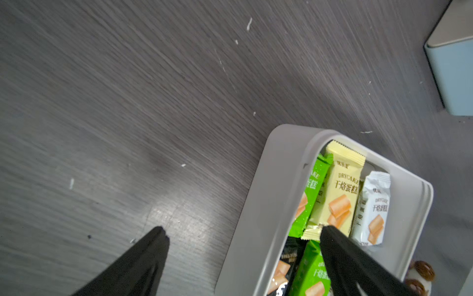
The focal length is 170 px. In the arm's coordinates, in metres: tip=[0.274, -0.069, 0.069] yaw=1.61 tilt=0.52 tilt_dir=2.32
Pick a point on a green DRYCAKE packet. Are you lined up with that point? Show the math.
Green DRYCAKE packet: pixel (311, 284)
Where the gripper would land: (213, 197)
Offset right in the image ≈ 0.081 m
Offset up in the image ≈ -0.079 m
Image right, in the arm's axes = (cos(yaw), sin(yaw)) = (cos(1.61), sin(1.61)) = (-0.039, 0.999)
Image up, in the arm's axes = (-sin(yaw), cos(yaw)) = (-0.999, -0.039)
Move = offset right · image right + offset up · image up = 0.081 · (-0.039, 0.999) + (-0.079) · (-0.999, -0.039) = (0.076, 0.084) m
Goal = tip + move = (0.274, -0.069) + (0.076, 0.084) = (0.350, 0.015) m
Distance to move = √(0.076² + 0.084²) = 0.113 m
Lined up (within 0.02 m)? 0.113 ≥ 0.02, so no
